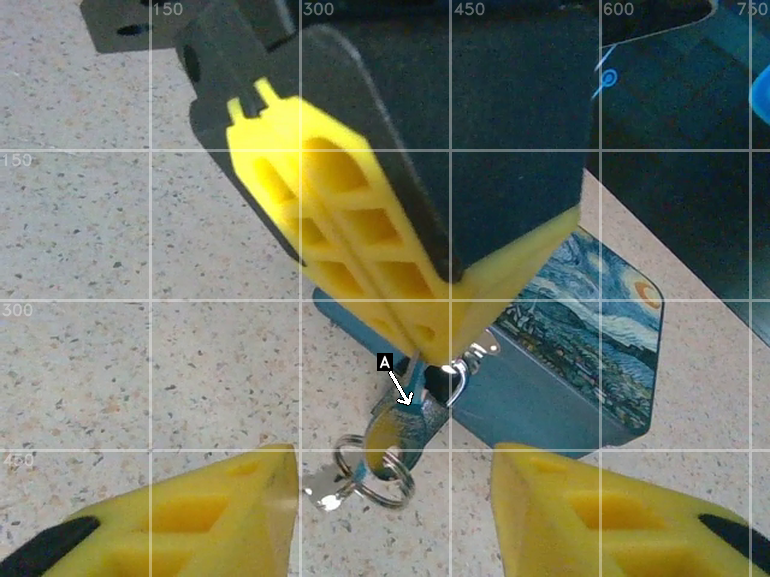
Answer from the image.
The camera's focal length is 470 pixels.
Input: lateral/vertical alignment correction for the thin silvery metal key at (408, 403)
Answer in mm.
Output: right by 3 and up by 9
